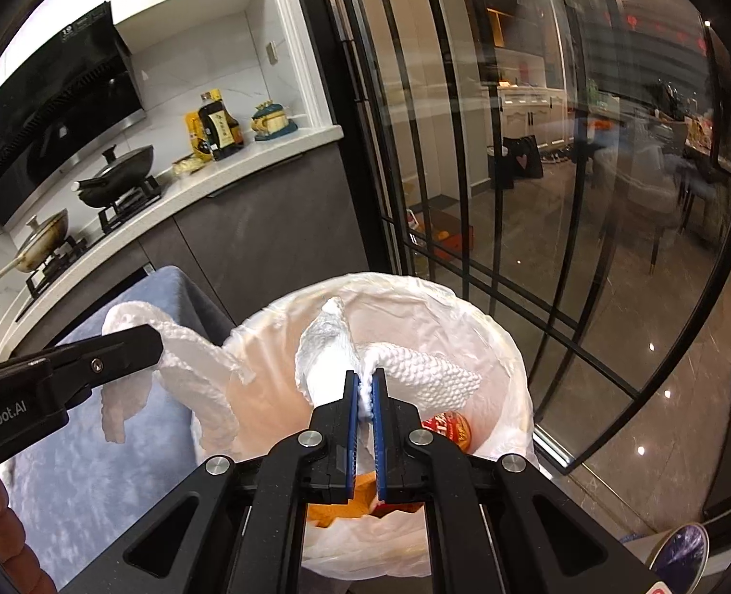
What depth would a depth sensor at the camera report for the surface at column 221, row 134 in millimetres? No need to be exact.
819 millimeters.
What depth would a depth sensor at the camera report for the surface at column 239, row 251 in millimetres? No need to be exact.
793 millimeters.
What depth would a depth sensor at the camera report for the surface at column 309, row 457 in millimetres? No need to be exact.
69 millimeters.
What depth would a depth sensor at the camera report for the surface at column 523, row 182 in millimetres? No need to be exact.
426 millimeters.
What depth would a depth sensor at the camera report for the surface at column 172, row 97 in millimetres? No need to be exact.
823 millimeters.
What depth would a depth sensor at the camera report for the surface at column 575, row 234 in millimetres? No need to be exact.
382 millimeters.
